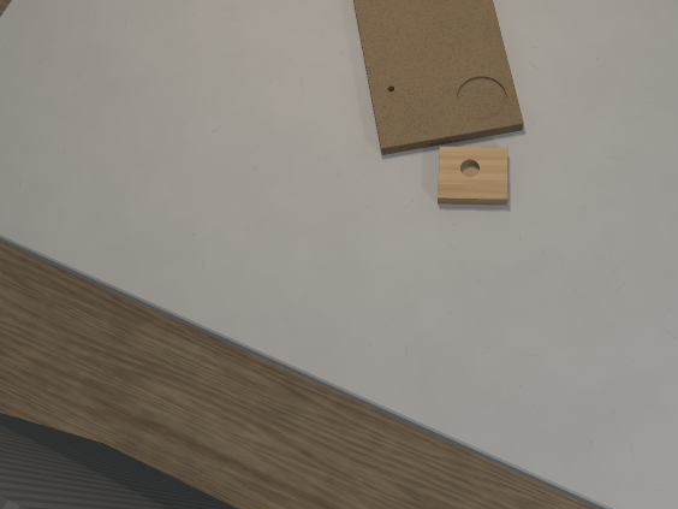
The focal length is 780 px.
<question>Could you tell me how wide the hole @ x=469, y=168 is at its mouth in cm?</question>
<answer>1.8</answer>
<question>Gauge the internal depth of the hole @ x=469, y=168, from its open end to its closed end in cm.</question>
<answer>0.9</answer>
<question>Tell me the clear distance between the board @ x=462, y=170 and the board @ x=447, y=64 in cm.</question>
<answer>0.8</answer>
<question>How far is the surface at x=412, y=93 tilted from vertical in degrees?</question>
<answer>90</answer>
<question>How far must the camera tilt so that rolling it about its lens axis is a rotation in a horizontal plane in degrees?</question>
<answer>21</answer>
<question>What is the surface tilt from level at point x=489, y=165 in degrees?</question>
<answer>0</answer>
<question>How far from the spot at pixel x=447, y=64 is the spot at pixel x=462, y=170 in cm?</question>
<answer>10.8</answer>
